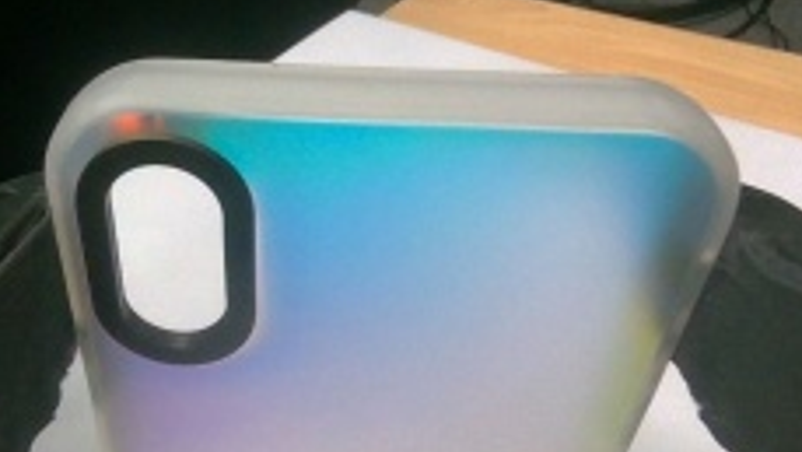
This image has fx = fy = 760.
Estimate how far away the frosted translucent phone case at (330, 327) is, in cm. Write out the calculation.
True size ≈ 6.5 cm
Edge pixels: (78, 327), (681, 327)
Size in pixels = 681 - 78 = 603 px
Depth = focal length * true size / size in pixels = 760 * 6.5 / 603 = 8.2 cm
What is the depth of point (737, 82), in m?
0.442
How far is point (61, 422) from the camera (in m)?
0.358
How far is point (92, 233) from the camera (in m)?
0.077
